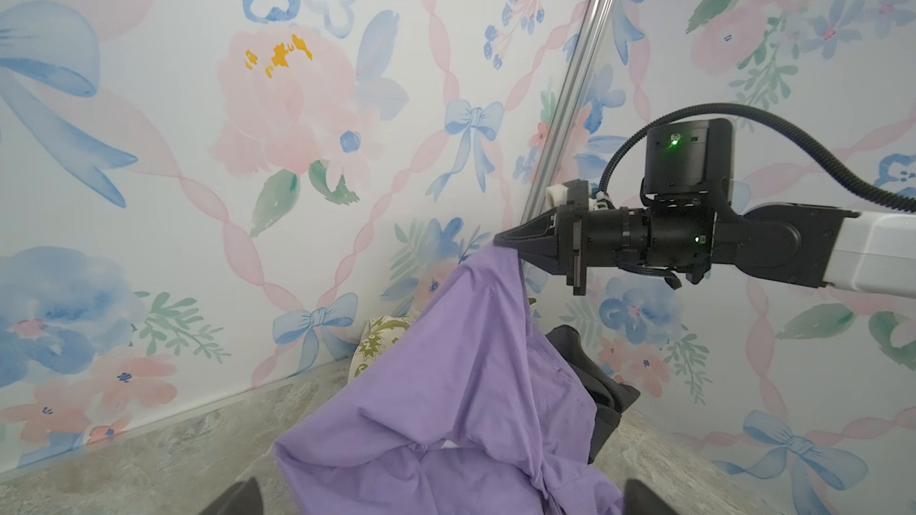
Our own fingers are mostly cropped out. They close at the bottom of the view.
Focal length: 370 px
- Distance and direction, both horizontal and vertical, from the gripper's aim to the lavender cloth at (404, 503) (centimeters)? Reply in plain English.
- You point straight at the lavender cloth after moving 3.1 cm left and 25.8 cm down.
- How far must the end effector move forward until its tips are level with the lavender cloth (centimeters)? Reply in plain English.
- The remaining forward travel before the fingers are even with the lavender cloth is 18.0 cm.
